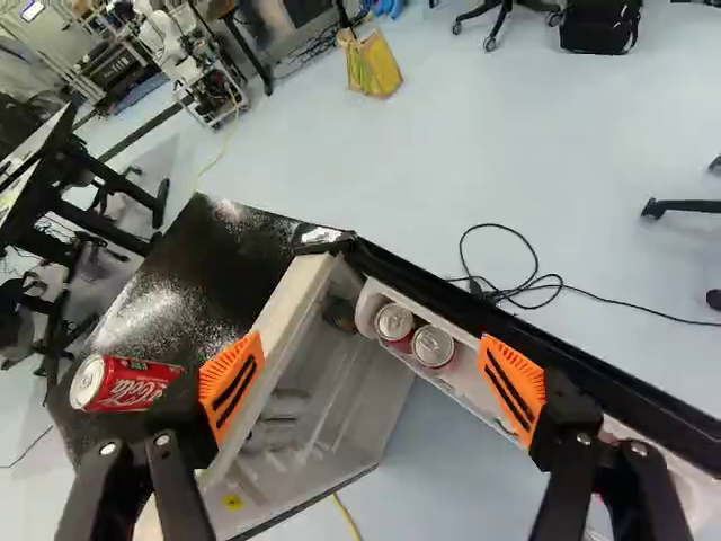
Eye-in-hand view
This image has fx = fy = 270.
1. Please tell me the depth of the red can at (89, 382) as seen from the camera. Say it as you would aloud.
twenty-seven centimetres
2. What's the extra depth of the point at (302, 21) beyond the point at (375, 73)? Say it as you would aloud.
eighty-one centimetres
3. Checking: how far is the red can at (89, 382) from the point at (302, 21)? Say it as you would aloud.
three hundred forty-seven centimetres
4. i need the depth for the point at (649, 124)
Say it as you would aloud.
one hundred thirteen centimetres
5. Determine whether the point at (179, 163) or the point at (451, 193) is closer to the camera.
the point at (451, 193)
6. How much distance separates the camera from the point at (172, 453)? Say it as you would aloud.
ten centimetres
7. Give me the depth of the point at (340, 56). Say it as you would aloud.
two hundred thirty-three centimetres
